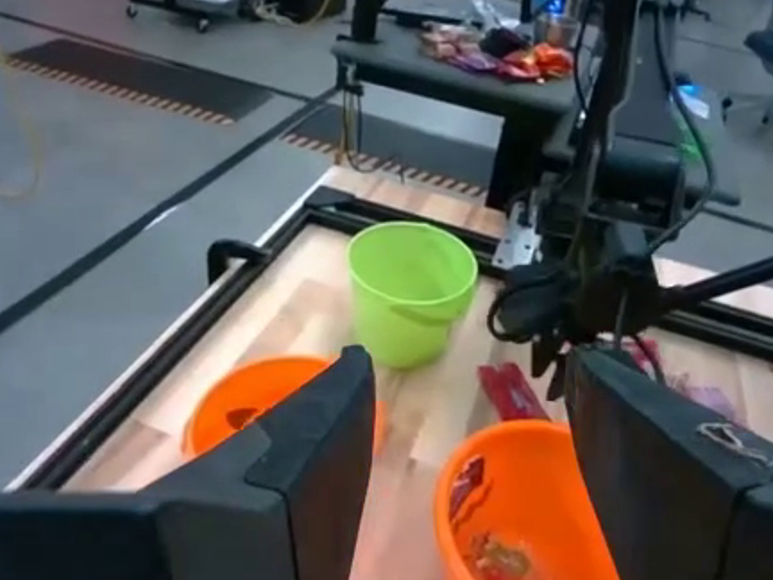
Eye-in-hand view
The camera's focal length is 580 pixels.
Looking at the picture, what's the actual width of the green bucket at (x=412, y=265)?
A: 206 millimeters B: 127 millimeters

B

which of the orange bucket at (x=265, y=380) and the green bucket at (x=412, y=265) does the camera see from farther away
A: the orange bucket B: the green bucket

B

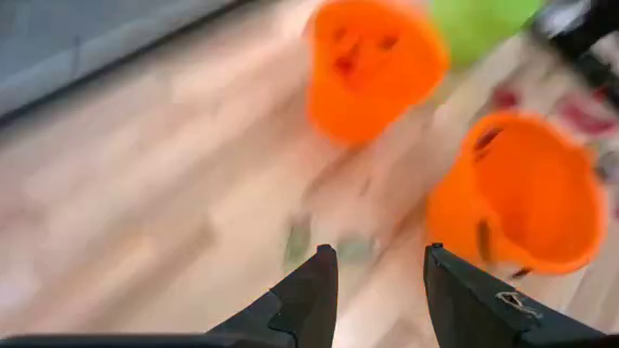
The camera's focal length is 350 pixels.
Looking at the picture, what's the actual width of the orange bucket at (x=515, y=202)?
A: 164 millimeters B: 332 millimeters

A

